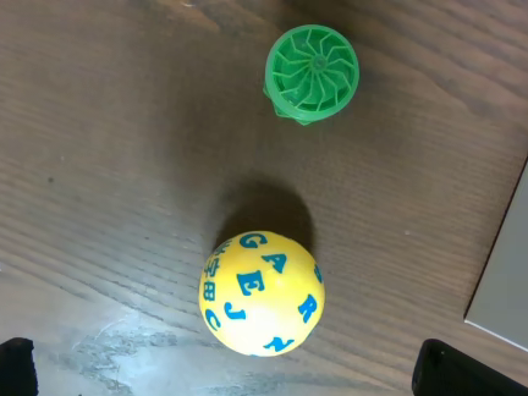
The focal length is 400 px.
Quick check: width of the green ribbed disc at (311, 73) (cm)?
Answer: My estimate is 5.1 cm.
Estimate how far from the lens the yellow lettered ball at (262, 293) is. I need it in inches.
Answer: 7.2 in.
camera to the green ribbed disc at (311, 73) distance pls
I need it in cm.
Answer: About 21.7 cm from the camera.
